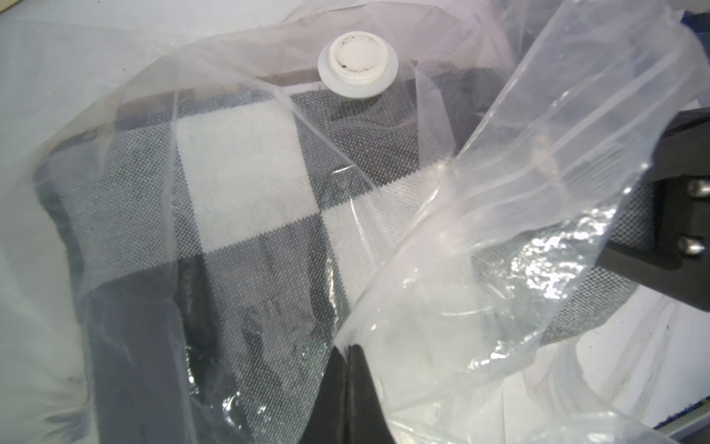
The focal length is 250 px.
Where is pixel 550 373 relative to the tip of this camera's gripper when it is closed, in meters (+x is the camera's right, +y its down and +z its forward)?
(0.220, 0.111, 0.179)

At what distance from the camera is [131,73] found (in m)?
0.260

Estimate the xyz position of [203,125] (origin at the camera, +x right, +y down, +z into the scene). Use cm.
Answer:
(-10.0, -5.8, 16.8)

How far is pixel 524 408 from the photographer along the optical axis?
261 mm

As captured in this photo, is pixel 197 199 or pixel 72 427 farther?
pixel 72 427

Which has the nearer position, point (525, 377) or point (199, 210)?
point (199, 210)

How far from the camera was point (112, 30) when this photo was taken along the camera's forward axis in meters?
0.268

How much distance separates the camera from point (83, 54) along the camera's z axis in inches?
10.11

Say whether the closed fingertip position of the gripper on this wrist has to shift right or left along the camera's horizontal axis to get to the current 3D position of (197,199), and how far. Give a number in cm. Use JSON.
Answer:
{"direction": "left", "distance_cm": 8.7}

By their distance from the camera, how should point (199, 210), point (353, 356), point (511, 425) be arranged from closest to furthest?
point (353, 356), point (199, 210), point (511, 425)

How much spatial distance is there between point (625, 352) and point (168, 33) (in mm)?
632

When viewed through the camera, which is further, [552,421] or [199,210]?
[552,421]

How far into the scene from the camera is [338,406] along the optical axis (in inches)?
2.61

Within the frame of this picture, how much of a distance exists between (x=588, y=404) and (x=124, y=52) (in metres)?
0.620

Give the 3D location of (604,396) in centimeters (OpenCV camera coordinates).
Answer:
(28.5, 18.8, 27.8)

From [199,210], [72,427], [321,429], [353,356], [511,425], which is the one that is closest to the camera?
[321,429]

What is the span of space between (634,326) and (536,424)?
0.579 ft

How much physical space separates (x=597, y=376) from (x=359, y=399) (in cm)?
37.1

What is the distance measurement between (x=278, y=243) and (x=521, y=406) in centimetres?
30.3

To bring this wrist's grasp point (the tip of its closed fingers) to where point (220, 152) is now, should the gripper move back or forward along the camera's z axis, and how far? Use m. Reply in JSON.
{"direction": "forward", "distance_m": 0.057}

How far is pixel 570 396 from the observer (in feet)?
0.893

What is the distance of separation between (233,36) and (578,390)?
53.9 cm

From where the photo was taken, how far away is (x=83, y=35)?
261 millimetres

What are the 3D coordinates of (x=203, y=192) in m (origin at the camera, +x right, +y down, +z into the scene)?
(-0.084, -0.014, 0.141)

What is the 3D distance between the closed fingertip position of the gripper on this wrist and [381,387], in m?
0.111

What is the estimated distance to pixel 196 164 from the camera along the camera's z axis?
0.484 ft

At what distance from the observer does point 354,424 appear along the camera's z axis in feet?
0.200
